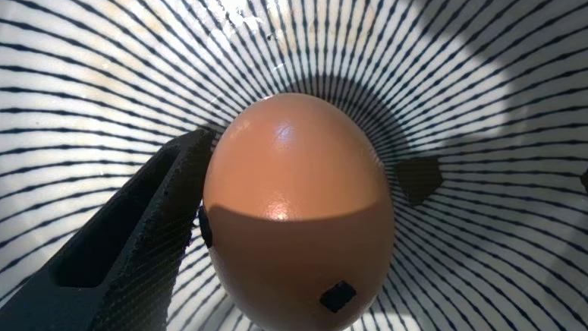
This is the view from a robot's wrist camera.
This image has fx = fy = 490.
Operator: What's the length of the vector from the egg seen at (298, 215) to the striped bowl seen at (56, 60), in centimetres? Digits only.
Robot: 7.4
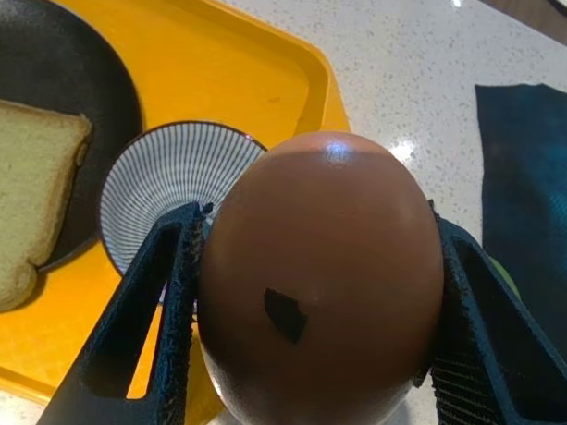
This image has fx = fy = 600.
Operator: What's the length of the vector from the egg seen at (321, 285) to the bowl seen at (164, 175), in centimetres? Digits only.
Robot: 29.8
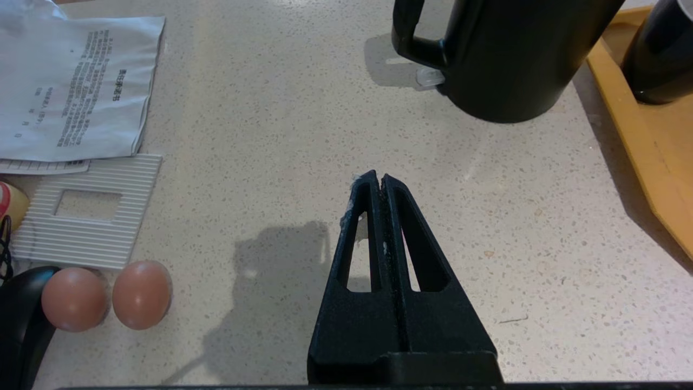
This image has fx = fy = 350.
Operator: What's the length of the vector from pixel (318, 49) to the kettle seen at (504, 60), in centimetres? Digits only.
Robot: 21.6
